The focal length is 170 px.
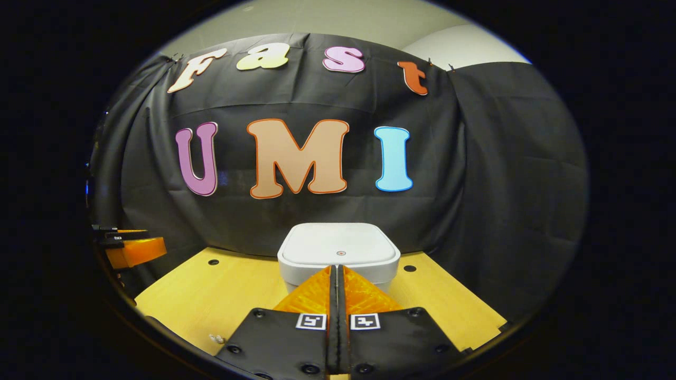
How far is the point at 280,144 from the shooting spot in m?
0.504

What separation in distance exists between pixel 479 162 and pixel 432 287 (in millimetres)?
640

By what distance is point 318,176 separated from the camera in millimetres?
579

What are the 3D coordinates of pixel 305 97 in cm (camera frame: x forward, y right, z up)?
(50.0, -11.6, 39.3)

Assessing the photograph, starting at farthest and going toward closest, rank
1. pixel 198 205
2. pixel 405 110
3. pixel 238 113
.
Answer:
pixel 405 110
pixel 198 205
pixel 238 113

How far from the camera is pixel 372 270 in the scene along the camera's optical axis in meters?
0.218

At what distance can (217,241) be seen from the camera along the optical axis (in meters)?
0.596

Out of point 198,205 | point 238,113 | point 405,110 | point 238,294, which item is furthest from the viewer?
point 405,110

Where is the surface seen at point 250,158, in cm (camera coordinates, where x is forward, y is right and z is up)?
(49.5, -28.9, 13.8)

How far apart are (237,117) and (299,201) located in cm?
41.7

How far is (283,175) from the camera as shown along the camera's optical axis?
541 millimetres

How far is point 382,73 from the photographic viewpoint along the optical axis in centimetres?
55.2

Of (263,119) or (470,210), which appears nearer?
(263,119)

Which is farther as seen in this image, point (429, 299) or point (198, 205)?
point (198, 205)

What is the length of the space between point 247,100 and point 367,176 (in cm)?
55.5

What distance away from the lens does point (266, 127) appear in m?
0.469

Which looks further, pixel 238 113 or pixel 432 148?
pixel 432 148

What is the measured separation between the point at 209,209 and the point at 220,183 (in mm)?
144

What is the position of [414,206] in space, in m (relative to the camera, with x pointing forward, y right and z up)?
(0.655, 0.320, -0.050)

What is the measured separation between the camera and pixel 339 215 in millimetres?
642

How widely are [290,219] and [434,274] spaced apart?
2.047 feet

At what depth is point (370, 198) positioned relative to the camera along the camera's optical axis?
64.8cm

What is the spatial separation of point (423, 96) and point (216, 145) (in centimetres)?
92.0
